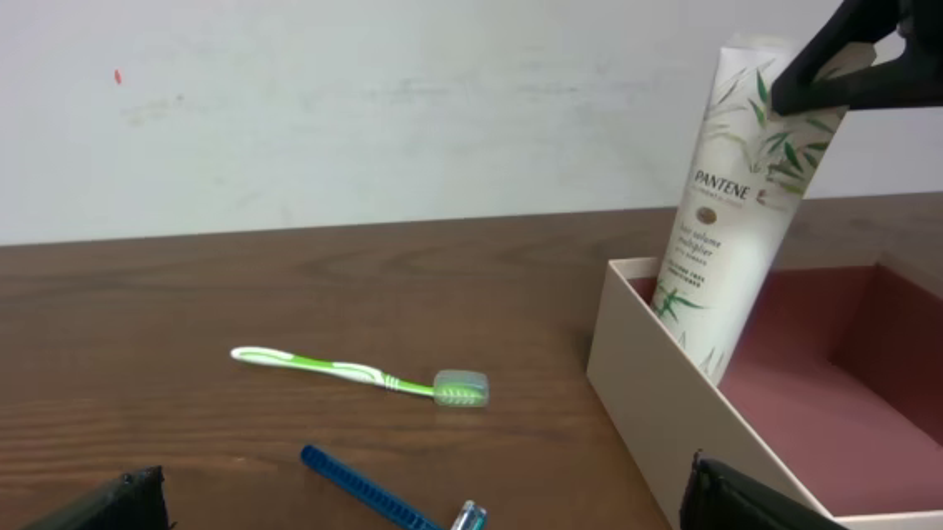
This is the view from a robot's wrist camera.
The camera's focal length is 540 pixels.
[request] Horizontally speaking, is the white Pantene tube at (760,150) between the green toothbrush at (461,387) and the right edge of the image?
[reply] Yes.
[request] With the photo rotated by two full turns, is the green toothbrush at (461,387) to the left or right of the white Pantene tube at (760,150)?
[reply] Left.
